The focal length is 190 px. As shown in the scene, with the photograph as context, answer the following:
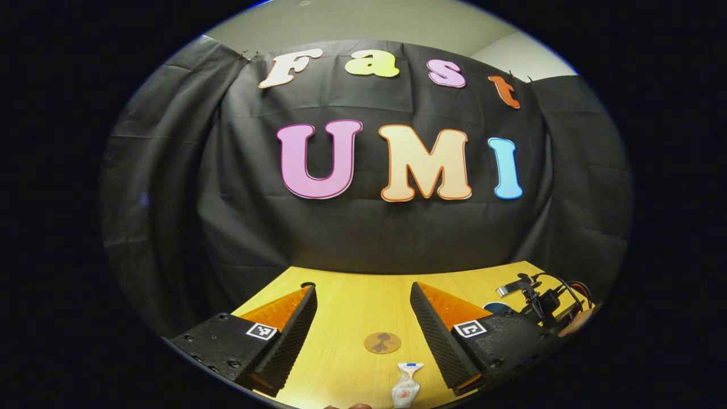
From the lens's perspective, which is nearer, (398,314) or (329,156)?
(398,314)

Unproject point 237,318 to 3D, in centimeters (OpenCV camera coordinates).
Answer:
(-7.1, 7.1, 6.5)

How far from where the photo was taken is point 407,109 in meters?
0.57

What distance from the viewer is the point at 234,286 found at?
0.59 metres

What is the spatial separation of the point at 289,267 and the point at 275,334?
2.178 feet

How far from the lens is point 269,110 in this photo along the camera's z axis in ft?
1.84

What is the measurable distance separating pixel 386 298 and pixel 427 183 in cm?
44.5

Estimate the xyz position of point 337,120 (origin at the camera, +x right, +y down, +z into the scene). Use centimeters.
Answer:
(-9.2, -34.8, 57.0)

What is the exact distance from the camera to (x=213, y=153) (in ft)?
1.73

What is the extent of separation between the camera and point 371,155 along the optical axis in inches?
23.05

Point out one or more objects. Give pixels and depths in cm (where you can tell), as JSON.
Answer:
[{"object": "coaster", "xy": [381, 342], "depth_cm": 28.7}, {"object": "toothpaste", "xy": [406, 386]}]

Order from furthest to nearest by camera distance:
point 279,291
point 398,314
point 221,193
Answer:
point 221,193
point 279,291
point 398,314

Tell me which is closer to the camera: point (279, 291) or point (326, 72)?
point (279, 291)

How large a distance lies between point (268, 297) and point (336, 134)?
0.63 m

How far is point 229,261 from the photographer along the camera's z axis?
1.880 ft

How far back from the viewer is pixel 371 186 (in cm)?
59.9

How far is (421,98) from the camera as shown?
568mm

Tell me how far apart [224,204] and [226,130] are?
35.7 cm
